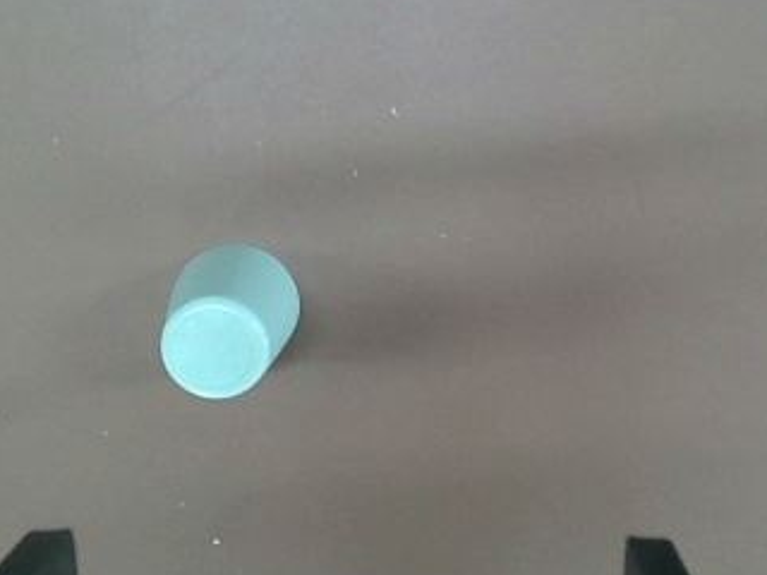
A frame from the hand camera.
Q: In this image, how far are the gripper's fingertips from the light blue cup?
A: 32.6cm
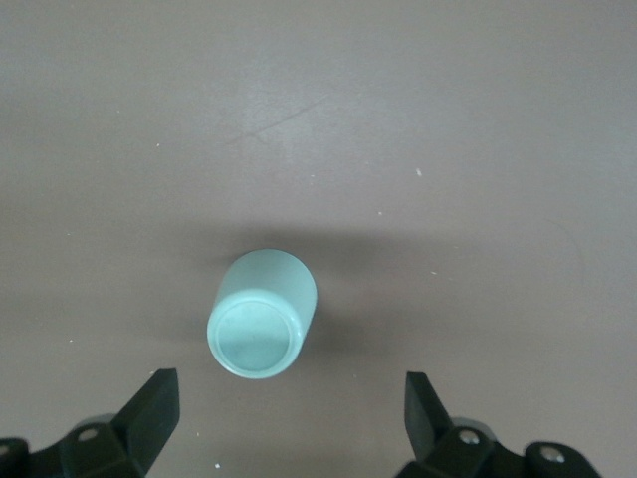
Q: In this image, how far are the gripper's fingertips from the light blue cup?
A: 6.4cm
